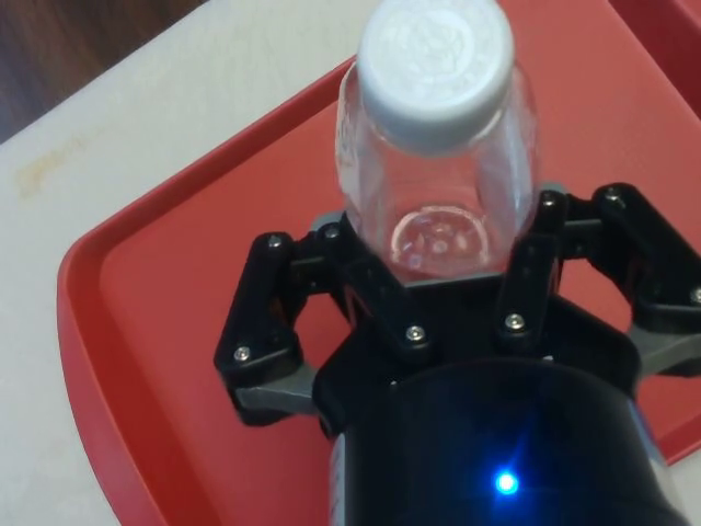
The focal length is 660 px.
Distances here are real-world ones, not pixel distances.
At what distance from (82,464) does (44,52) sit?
0.874ft

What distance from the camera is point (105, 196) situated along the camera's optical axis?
0.392 meters

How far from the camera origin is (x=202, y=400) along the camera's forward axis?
36.7cm

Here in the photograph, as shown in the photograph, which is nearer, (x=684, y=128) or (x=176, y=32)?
(x=684, y=128)

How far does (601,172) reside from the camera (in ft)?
1.141

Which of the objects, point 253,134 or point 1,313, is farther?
point 1,313

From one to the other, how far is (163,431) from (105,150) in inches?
6.57

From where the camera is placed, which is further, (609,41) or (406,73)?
(609,41)

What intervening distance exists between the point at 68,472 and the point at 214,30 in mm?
267

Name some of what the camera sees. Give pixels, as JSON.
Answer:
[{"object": "bottle", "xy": [436, 153]}]

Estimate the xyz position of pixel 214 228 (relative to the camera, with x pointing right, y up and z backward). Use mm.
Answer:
(-78, 26, -377)

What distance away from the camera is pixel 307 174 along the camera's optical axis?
37.2 cm

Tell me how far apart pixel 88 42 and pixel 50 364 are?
0.686 ft

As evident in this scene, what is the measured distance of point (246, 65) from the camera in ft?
1.270

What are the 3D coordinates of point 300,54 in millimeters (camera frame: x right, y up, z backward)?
(-30, 126, -383)

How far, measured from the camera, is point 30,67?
443mm

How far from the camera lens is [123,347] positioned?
37.1cm

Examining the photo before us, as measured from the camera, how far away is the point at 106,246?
1.250ft
